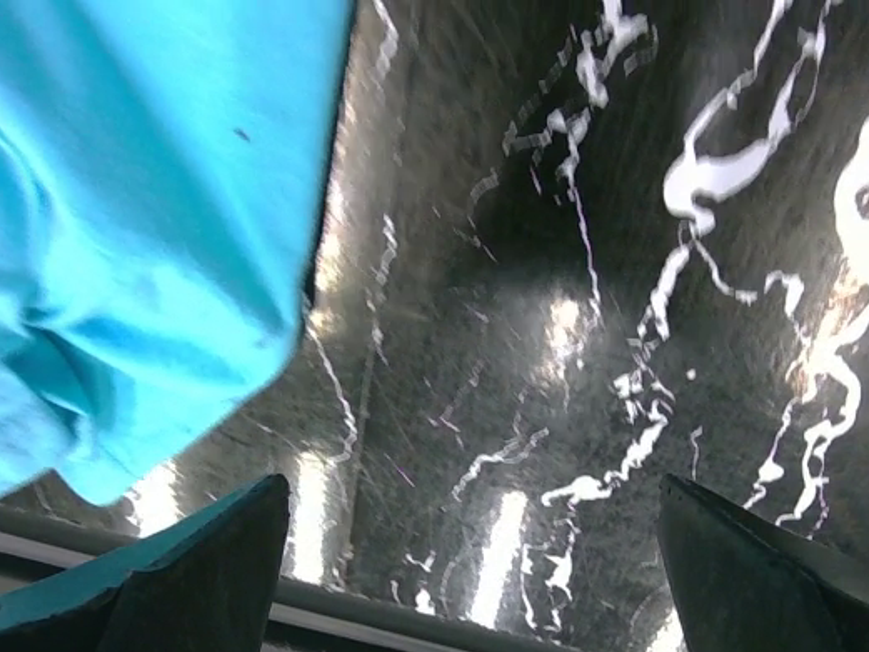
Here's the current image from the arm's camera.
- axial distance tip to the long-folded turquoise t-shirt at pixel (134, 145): 71 mm
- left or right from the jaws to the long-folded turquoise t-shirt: left
